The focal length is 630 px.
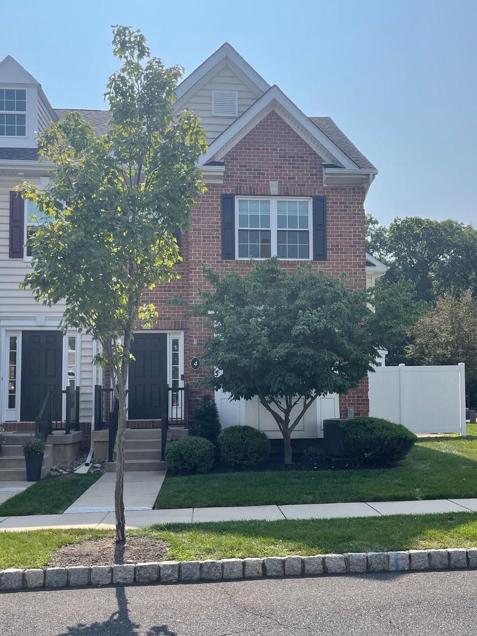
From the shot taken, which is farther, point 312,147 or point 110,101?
point 312,147

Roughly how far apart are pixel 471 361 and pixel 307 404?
2312 cm

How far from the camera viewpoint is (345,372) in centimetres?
1232

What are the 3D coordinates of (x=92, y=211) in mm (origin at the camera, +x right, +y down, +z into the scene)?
(-1610, -1174, 7101)

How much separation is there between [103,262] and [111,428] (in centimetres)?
720

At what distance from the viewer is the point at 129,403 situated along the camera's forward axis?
1533cm

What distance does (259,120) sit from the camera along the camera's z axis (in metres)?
15.5

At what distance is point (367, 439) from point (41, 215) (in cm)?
869

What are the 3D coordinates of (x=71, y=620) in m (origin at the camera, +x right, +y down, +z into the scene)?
(-1.42, 2.57, 5.31)

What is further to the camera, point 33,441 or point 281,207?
point 281,207

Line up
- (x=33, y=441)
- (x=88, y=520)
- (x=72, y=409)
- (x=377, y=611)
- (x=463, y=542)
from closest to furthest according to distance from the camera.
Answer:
(x=377, y=611) < (x=463, y=542) < (x=88, y=520) < (x=33, y=441) < (x=72, y=409)

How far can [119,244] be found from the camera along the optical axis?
7137mm

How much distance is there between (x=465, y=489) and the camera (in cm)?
970

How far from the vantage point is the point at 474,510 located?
333 inches

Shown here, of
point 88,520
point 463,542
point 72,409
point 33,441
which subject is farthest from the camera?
point 72,409

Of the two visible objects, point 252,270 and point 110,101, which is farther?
point 252,270

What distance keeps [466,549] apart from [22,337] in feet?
38.6

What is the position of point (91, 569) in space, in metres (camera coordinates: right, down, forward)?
(-1.49, 2.56, 6.37)

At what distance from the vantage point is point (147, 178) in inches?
301

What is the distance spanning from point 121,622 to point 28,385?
10.8m

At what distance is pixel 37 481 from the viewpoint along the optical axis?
1207cm

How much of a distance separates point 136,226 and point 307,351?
515cm

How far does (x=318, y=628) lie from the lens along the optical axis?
16.1 feet
